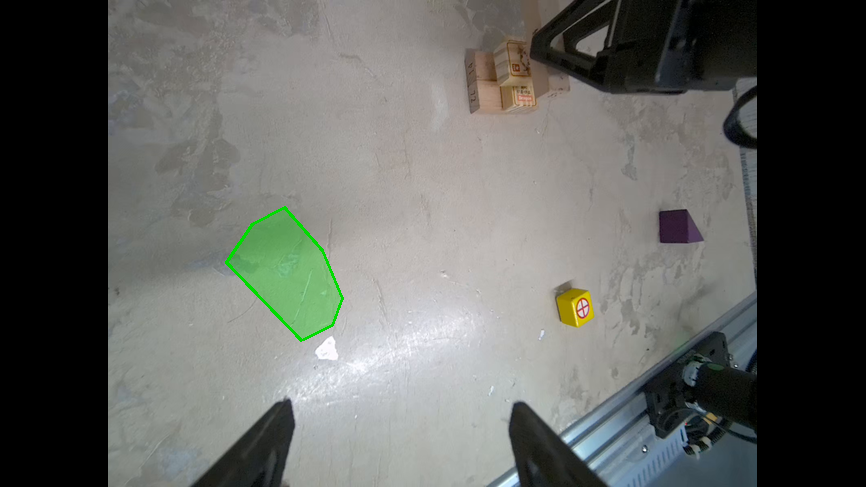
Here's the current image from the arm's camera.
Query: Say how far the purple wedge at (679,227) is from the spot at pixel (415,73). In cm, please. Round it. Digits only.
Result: 40
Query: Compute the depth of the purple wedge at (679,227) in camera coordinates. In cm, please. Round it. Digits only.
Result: 40
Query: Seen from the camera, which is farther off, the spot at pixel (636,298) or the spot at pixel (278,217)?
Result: spot at pixel (636,298)
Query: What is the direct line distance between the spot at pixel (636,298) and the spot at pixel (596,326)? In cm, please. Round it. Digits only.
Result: 8
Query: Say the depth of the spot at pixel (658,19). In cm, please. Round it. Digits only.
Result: 14
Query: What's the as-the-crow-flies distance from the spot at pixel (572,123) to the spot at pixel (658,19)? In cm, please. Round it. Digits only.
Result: 21
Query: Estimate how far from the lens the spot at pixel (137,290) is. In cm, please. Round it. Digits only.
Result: 15
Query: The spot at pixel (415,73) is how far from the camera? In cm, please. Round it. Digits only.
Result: 24
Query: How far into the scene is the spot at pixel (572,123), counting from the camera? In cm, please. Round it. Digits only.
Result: 34
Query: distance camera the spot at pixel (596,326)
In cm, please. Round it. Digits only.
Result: 36
